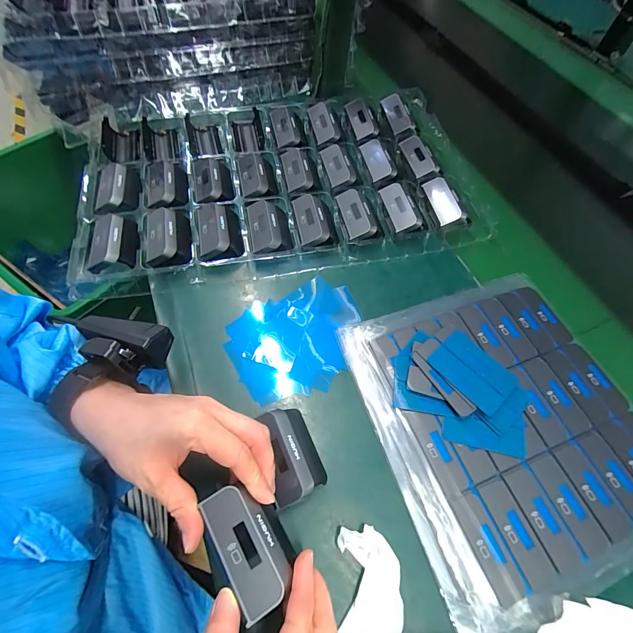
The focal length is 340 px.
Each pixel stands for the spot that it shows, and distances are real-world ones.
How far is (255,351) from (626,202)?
0.60 m

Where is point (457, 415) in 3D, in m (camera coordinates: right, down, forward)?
(0.125, 0.087, 0.303)

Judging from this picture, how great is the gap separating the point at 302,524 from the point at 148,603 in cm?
20.6

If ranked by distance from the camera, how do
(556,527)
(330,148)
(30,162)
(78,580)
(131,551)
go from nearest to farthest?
1. (78,580)
2. (556,527)
3. (131,551)
4. (330,148)
5. (30,162)

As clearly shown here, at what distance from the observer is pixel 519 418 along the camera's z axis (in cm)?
30.6

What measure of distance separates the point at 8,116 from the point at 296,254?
242.1 centimetres

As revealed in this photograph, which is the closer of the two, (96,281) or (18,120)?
(96,281)

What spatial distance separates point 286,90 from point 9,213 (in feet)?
2.35

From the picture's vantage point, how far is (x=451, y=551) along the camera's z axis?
266mm

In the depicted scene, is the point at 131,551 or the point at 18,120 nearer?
the point at 131,551

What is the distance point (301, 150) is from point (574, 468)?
47.8 centimetres

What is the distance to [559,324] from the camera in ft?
1.20

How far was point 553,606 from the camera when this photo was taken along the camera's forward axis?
0.25 metres

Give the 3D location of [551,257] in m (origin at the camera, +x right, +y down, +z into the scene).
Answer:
(0.299, -0.075, 0.435)

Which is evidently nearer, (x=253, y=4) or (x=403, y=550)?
(x=403, y=550)

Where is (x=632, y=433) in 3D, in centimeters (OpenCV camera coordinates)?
(28.6, 10.6, 31.1)

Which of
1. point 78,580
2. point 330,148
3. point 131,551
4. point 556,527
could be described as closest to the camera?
point 78,580

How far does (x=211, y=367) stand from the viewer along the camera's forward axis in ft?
1.12

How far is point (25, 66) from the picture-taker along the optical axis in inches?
18.72

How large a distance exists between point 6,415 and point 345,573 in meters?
0.25

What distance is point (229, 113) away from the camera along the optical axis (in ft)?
1.72

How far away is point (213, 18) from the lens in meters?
0.49

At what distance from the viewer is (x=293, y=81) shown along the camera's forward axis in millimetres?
592
